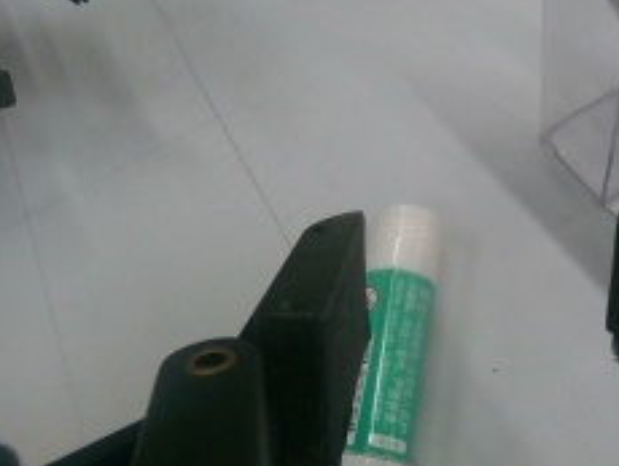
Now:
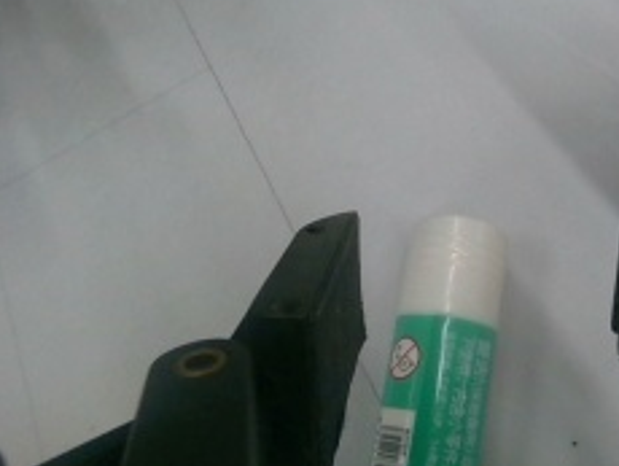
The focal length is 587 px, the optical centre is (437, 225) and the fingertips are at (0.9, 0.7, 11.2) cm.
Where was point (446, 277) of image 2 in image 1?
[394, 244]
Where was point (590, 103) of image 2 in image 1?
[508, 137]
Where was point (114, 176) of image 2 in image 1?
[139, 198]
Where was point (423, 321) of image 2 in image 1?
[381, 275]
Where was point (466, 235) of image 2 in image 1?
[411, 215]
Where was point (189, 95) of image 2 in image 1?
[201, 137]
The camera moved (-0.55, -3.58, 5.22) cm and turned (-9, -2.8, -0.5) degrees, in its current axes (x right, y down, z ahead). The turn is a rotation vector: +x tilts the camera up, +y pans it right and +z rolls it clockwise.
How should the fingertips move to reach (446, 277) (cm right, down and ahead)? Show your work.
Same point in image 1: (394, 244)
Lens distortion: small
Without the rotation = (394, 244) rotated by (9, 2.8, 0.5) degrees = (423, 151)
Disparity in y = 151 - 277 = -126 px
Pixels from centre = 151 - 225 = -74 px
Depth = (focal length * move down - pixels from centre * move ahead) / disparity = (587 * (-3.58) - (-74) * 5.22) / (-126) = (-2101.46 - (-386.28)) / (-126) = -1715.18 / (-126) = 13.6 cm
Right of the camera = (x - centre x) * depth / focal length = (446 - 437) * 13.6 / 587 = 0.2 cm
Down from the camera = (y - centre y) * depth / focal length = (277 - 225) * 13.6 / 587 = 1.2 cm
From the fingertips = (right, down, depth) - fingertips = (0.2, 1.2, 13.6) - (0.9, 0.7, 11.2) = (-0.7, 0.5, 2.4) cm
Between the fingers? no
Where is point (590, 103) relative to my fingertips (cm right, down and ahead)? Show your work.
Same point in image 1: (508, 137)
Lens distortion: small
Without the rotation = (508, 137) rotated by (9, 2.8, 0.5) degrees = (542, 39)
Disparity in y = 39 - 103 = -64 px
Pixels from centre = 39 - 225 = -186 px
Depth = (focal length * move down - pixels from centre * move ahead) / disparity = (587 * (-3.58) - (-186) * 5.22) / (-64) = (-2101.46 - (-970.92)) / (-64) = -1130.54 / (-64) = 17.7 cm
Right of the camera = (x - centre x) * depth / focal length = (590 - 437) * 17.7 / 587 = 4.6 cm
Down from the camera = (y - centre y) * depth / focal length = (103 - 225) * 17.7 / 587 = -3.7 cm
From the fingertips = (right, down, depth) - fingertips = (4.6, -3.7, 17.7) - (0.9, 0.7, 11.2) = (3.7, -4.4, 6.5) cm
Between the fingers? no
